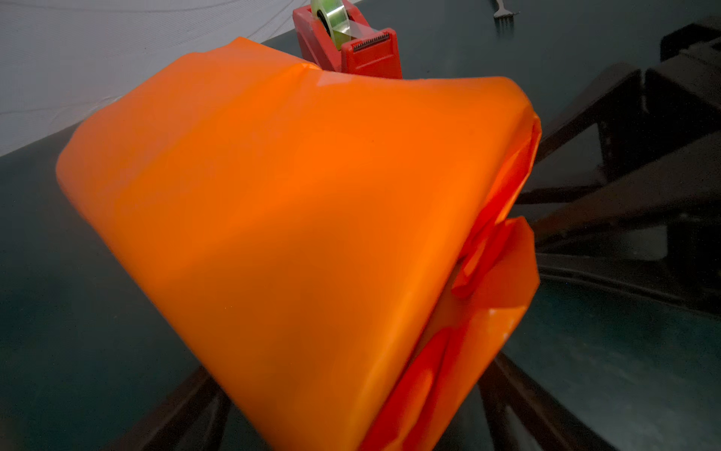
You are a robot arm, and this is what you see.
From the viewpoint of this shot, is the spot at pixel (557, 235) under 0.05m away? Write 1 for yes and 0 for no. -> 0
Report the depth value at the spot at pixel (70, 28). -> 0.298m
Compute the norm of the vector from the spot at pixel (213, 189) to the spot at pixel (234, 129). -> 0.035m
depth of the spot at pixel (234, 129) -> 0.117m
What's the camera's distance to the spot at pixel (444, 161)? -> 0.081m
Next: the spot at pixel (537, 30) or the spot at pixel (213, 189), which is closer to the camera? -> the spot at pixel (213, 189)
